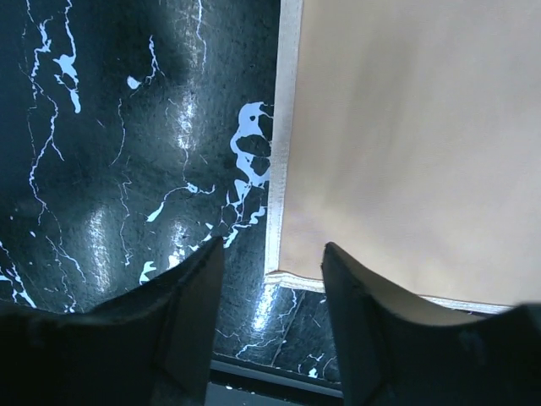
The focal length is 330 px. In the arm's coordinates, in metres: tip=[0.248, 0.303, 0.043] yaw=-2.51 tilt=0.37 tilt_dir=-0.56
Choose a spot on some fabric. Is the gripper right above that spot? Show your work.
Fabric: pixel (414, 161)
Spot straight below the gripper: (279, 210)
Error right in the picture ≈ 0.064 m
Error up in the picture ≈ 0.033 m
Picture right, in the arm's axes = (cos(yaw), sin(yaw)) = (cos(-2.51), sin(-2.51)) = (-0.807, -0.590)
Picture up, in the arm's axes = (-sin(yaw), cos(yaw)) = (0.590, -0.807)
Move = error right * picture right + error up * picture up = 0.064 * (-0.807, -0.590) + 0.033 * (0.590, -0.807) = (-0.032, -0.064) m
Target = tip + move = (0.248, 0.303) + (-0.032, -0.064) = (0.216, 0.239) m
Distance to move = sqrt((-0.032)^2 + (-0.064)^2) = 0.072 m
Lined up (within 0.02 m)? 0.072 >= 0.02, so no
